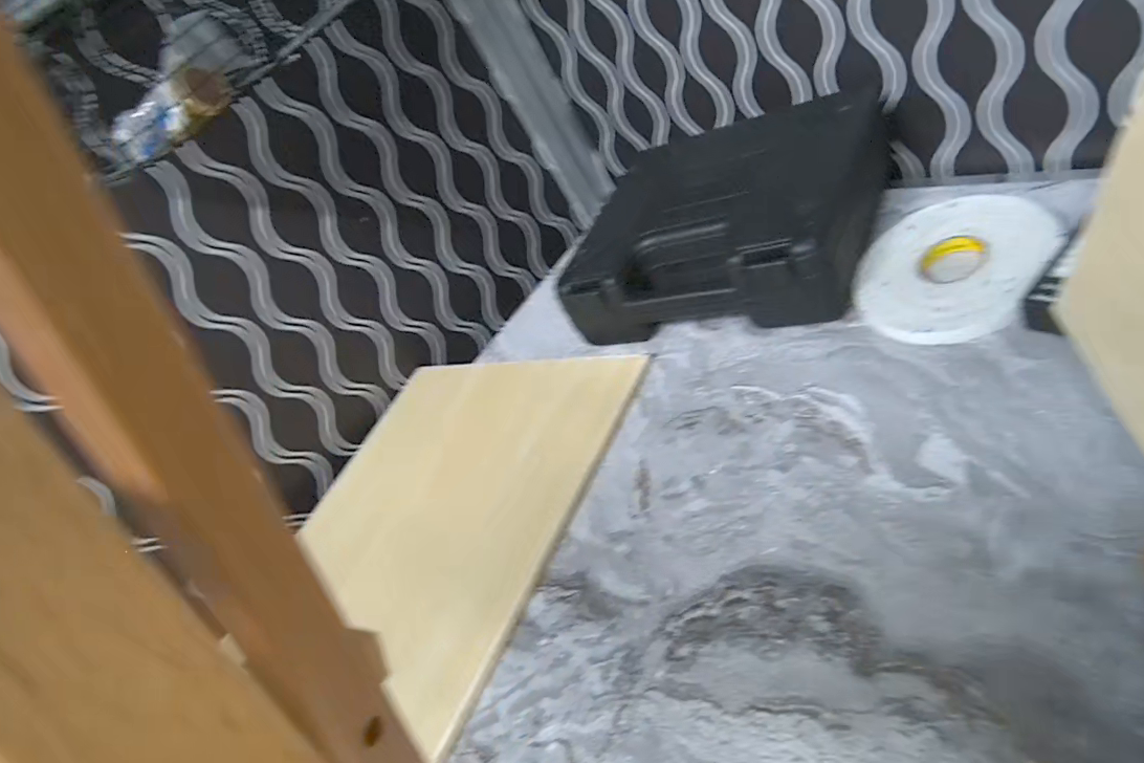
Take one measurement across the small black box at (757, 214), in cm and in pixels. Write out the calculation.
Real span: about 22.9 cm
Edge pixels: (588, 232), (877, 202)
Span in pixels = sqrt((877 - 588)^2 + (232 - 202)^2) = 291 px
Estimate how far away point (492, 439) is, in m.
0.581
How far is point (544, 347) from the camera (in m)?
0.638
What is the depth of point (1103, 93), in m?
0.447
